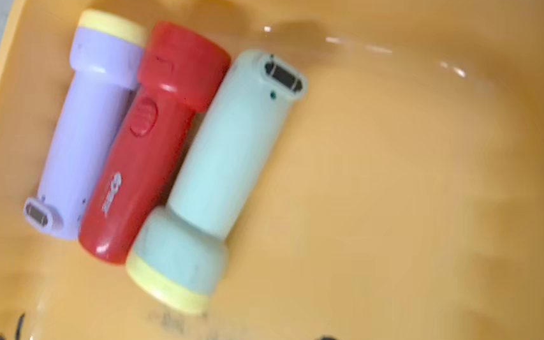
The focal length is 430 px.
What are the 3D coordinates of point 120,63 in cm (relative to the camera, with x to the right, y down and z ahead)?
(-8.2, -5.4, 21.9)

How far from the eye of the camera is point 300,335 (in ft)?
0.776

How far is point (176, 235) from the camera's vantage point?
200 mm

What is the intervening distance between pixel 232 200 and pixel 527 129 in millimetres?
131

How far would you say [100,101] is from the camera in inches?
8.82

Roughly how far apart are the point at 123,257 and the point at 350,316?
0.116 meters

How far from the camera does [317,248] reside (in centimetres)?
23.8

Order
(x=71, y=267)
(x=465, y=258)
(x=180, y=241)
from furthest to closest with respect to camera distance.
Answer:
(x=71, y=267) → (x=465, y=258) → (x=180, y=241)

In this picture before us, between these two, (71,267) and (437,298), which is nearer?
(437,298)

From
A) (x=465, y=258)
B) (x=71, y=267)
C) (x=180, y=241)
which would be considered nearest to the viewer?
(x=180, y=241)

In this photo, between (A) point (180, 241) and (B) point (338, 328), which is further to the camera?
(B) point (338, 328)

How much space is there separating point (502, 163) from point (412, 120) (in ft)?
0.130

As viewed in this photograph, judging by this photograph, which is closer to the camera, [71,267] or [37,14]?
[37,14]

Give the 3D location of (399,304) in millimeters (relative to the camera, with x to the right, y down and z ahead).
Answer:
(55, 58, 231)

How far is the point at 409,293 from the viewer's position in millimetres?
231

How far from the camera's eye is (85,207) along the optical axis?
228 millimetres

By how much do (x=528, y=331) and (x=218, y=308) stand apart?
0.432ft

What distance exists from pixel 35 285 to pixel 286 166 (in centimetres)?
17.3

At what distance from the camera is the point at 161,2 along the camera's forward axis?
9.76 inches

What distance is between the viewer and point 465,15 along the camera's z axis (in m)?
0.196

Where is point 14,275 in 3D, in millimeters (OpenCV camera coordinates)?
(-156, 62, 239)

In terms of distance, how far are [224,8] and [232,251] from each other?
127 millimetres

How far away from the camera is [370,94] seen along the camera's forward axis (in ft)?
0.781
